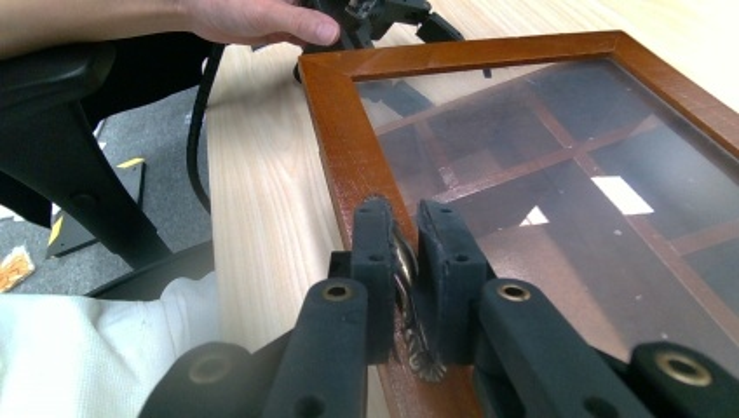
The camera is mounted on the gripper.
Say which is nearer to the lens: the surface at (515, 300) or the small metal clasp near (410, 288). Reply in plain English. I'd say the surface at (515, 300).
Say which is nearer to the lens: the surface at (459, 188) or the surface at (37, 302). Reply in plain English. I'd say the surface at (459, 188).
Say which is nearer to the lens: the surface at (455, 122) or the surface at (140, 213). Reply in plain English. I'd say the surface at (455, 122).
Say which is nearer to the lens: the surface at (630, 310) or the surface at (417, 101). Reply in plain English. I'd say the surface at (630, 310).
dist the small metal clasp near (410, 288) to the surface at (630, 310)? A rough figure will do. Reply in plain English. roughly 10 cm
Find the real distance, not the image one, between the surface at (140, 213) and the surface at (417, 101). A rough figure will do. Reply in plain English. That's roughly 40 cm.
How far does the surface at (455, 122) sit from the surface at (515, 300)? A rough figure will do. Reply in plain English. I get 15 cm.
